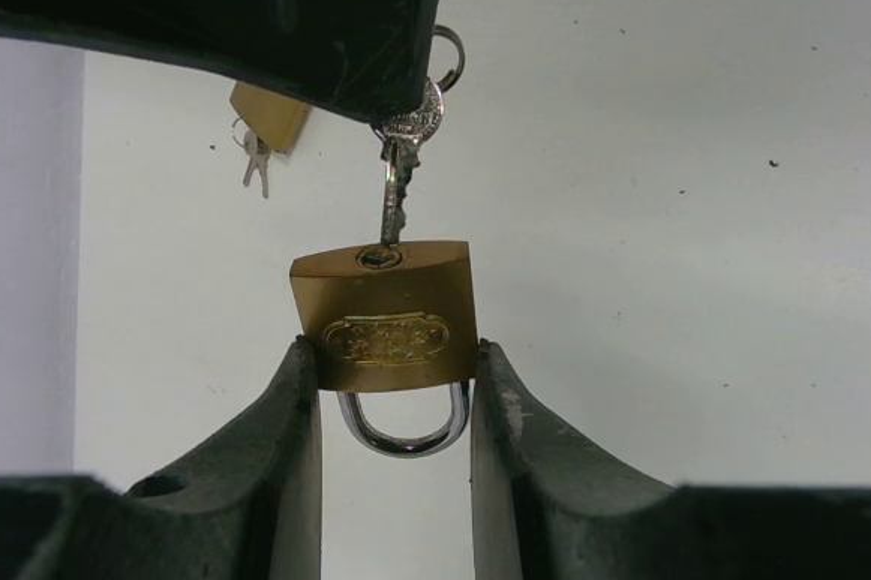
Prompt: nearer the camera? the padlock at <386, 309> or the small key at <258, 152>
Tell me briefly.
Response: The padlock is nearer the lens.

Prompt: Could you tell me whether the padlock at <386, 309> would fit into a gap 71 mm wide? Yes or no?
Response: Yes.

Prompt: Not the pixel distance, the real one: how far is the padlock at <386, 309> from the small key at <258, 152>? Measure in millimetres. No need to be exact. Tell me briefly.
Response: 364 mm or so.

